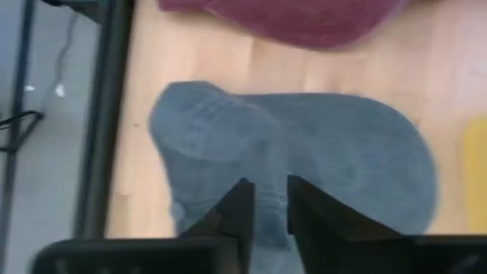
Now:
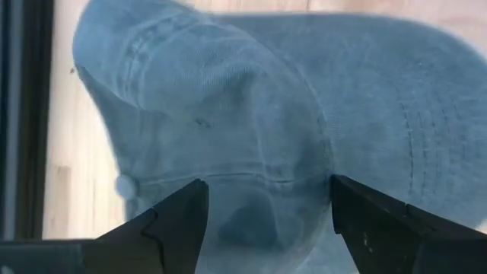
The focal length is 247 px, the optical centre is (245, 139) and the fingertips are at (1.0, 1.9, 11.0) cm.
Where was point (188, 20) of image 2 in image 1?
[226, 102]
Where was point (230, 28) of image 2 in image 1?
[254, 108]
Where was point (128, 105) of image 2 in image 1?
[185, 156]
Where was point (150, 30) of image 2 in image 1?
[205, 111]
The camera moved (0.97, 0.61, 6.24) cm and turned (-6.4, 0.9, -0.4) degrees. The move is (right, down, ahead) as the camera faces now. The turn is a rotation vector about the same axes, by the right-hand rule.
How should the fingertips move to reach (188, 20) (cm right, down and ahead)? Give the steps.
Match in image 1: (226, 102)
Lens distortion: small
With the camera's turn undone = (226, 102) rotated by (6.4, -0.9, 0.4) degrees = (222, 73)
Parallax in y = 73 − 20 = 53 px
Pixels from centre = 73 − 139 = -66 px
Depth = (focal length × move down − pixels from centre × move ahead) ÷ parallax = (247 × 0.61 − (-66) × 6.24) ÷ 53 = (150.67 − (-411.84)) ÷ 53 = 562.51 ÷ 53 = 10.6 cm
Right of the camera = (x − centre x) × depth ÷ focal length = (188 − 245) × 10.6 ÷ 247 = -2.4 cm
Down from the camera = (y − centre y) × depth ÷ focal length = (20 − 139) × 10.6 ÷ 247 = -5.1 cm
Offset = (right, down, depth) − fingertips = (-2.4, -5.1, 10.6) − (1.0, 1.9, 11.0) = (-3.4, -7.0, -0.4) cm
If I closed now, would that point be between the fingertips? no
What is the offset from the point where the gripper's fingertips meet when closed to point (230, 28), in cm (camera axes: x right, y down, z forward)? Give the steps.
Match in image 1: (254, 108)
Lens distortion: small
With the camera's turn undone = (254, 108) rotated by (6.4, -0.9, 0.4) degrees = (251, 80)
Parallax in y = 80 − 28 = 52 px
Pixels from centre = 80 − 139 = -59 px
Depth = (focal length × move down − pixels from centre × move ahead) ÷ parallax = (247 × 0.61 − (-59) × 6.24) ÷ 52 = (150.67 − (-368.16)) ÷ 52 = 518.83 ÷ 52 = 10.0 cm
Right of the camera = (x − centre x) × depth ÷ focal length = (230 − 245) × 10.0 ÷ 247 = -0.6 cm
Down from the camera = (y − centre y) × depth ÷ focal length = (28 − 139) × 10.0 ÷ 247 = -4.5 cm
Offset = (right, down, depth) − fingertips = (-0.6, -4.5, 10.0) − (1.0, 1.9, 11.0) = (-1.6, -6.4, -1.0) cm
If I closed now, would that point be between the fingertips? no
